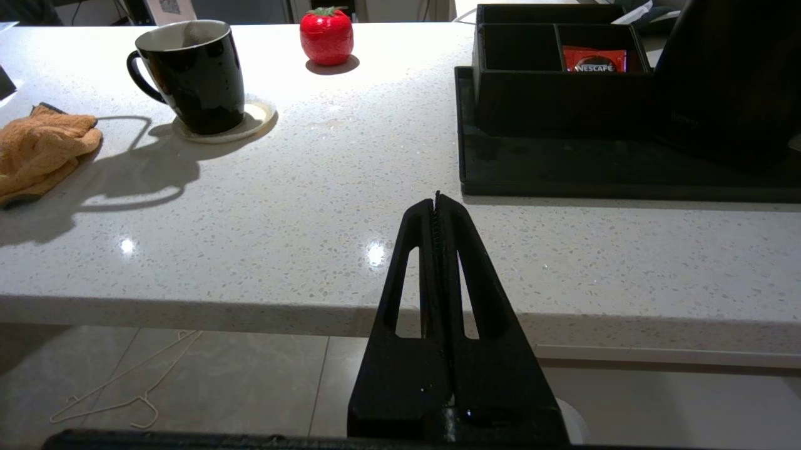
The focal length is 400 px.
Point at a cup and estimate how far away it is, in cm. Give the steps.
Location: (193, 75)
Edge pixels: (157, 87), (240, 67)
Span in the image = √((240 − 157)² + (87 − 67)²) = 85 px
True span ≈ 8.4 cm
Distance from the camera = focal length × true span / span in the image = 400 × 8.4 / 85 = 39.5 cm
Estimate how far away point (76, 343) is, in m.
1.163
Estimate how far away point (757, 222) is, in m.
0.303
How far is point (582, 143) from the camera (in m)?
0.384
